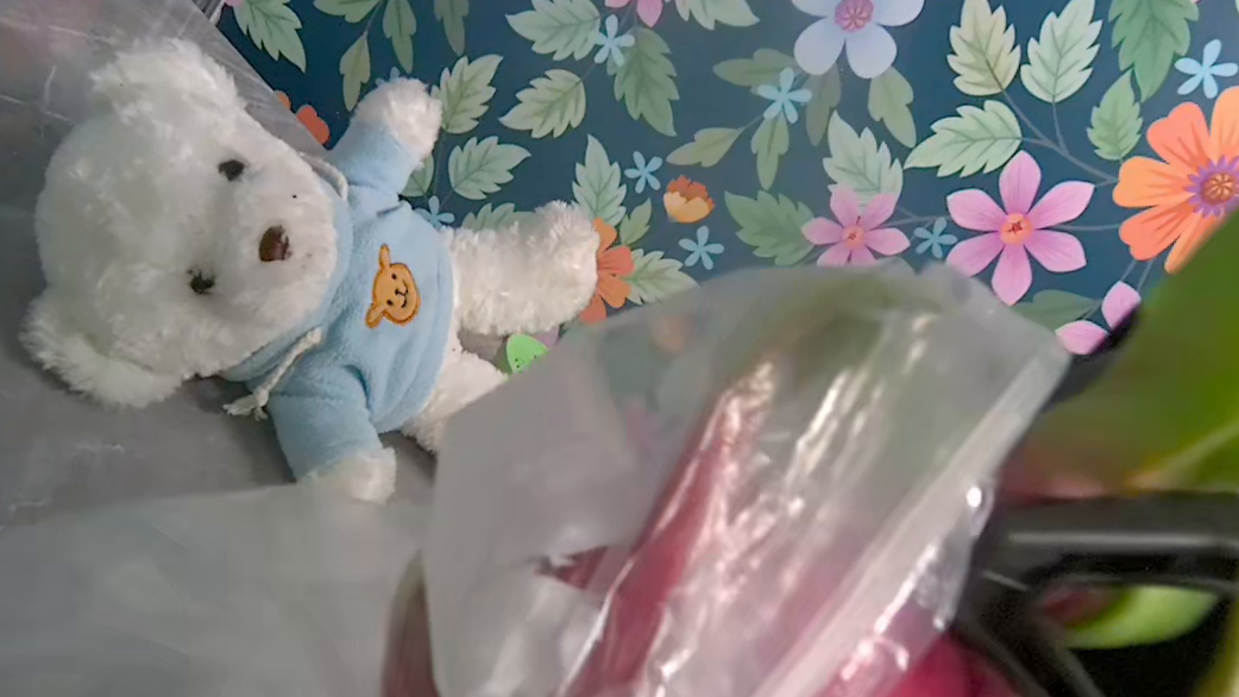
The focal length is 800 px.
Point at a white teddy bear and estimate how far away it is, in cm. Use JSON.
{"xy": [239, 257], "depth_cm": 32.8}
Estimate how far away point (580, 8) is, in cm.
59.8
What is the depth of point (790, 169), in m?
0.609
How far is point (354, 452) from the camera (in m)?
0.385
